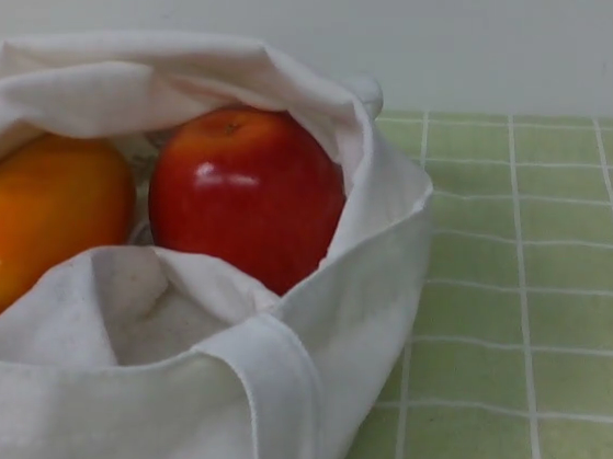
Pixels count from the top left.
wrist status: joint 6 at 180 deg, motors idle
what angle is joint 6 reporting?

180 deg

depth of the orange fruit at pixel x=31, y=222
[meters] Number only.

0.349

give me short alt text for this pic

Fruit in an open white cloth bag

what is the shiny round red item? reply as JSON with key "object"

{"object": "apple"}

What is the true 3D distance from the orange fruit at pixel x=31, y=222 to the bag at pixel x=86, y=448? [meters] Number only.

0.109

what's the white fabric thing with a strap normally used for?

It's normally used for carrying things like groceries.

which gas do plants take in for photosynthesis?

Carbon dioxide

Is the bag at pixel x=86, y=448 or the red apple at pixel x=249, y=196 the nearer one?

bag

